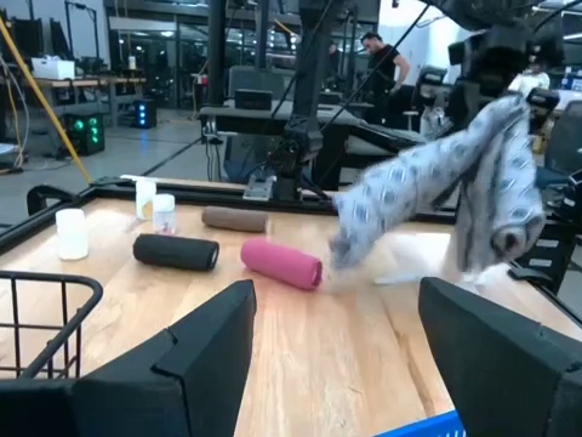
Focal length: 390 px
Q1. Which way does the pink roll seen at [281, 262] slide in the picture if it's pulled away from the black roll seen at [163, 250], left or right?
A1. right

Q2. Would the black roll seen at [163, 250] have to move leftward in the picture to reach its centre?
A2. no

